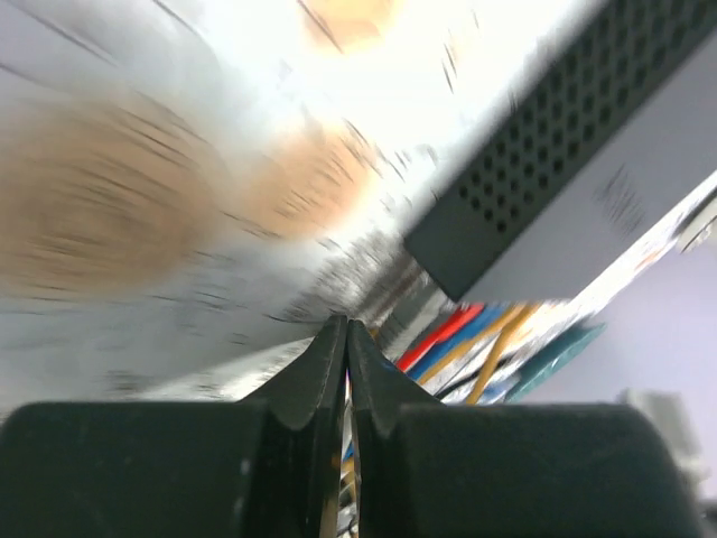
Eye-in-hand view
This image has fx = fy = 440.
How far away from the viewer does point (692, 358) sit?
62.1 cm.
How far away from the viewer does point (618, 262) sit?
41.6 cm.
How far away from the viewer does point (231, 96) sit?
6.9 cm.
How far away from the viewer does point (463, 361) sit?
31.9 cm.
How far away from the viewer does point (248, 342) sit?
12.7 cm.
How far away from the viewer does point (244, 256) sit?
9.9 cm.
